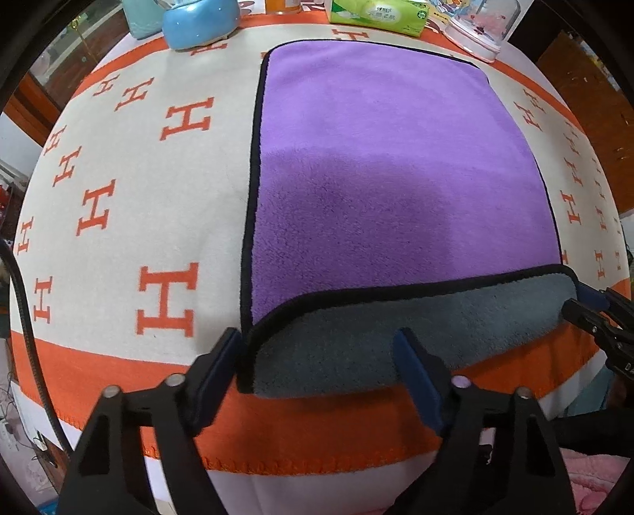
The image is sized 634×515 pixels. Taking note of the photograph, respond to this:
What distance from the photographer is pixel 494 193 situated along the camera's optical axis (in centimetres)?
15.4

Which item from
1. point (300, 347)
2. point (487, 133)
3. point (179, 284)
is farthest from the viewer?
point (487, 133)

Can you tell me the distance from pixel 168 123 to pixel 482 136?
0.938 ft

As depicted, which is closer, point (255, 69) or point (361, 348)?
point (361, 348)

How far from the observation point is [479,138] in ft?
0.54

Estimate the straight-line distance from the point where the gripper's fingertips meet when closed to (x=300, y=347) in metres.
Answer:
0.02

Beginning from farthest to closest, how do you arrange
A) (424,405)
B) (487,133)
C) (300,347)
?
(487,133) → (300,347) → (424,405)

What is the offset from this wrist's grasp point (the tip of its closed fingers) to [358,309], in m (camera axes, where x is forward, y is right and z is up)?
(-0.008, 0.022, 0.014)

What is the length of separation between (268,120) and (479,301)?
191 mm

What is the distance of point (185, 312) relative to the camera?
0.13 m

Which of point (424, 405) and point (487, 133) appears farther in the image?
point (487, 133)

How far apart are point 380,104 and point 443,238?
118mm

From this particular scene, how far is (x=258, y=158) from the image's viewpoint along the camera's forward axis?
5.82 inches

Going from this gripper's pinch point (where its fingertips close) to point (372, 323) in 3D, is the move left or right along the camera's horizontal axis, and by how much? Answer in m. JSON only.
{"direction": "right", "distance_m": 0.029}

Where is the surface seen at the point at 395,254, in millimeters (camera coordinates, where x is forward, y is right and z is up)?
(139, 47, 8)

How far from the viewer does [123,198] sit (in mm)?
141

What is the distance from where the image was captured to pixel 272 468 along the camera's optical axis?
11.5 cm

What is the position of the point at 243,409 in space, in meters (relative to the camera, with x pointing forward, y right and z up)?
(0.122, -0.043, -0.083)

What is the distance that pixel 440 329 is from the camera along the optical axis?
12.3cm

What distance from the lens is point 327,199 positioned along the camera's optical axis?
142 millimetres

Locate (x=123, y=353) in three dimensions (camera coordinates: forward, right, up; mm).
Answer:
(122, -132, -59)

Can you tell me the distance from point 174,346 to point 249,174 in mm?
120

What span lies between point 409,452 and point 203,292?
171 millimetres

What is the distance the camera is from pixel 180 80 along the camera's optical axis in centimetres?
16.7

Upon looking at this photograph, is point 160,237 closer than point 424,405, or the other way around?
point 424,405

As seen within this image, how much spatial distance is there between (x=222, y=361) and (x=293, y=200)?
0.318 feet

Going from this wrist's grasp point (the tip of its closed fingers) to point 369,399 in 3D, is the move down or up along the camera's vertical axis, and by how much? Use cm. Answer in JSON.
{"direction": "down", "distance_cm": 4.3}
